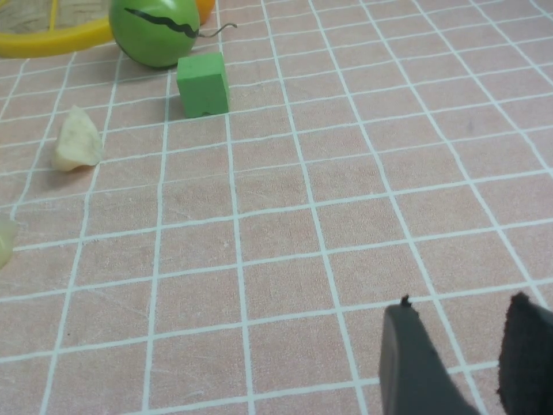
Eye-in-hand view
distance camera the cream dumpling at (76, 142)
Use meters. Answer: 0.374 meters
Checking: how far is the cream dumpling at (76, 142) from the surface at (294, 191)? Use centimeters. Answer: 16.5 centimeters
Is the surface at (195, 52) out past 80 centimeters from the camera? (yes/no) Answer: no
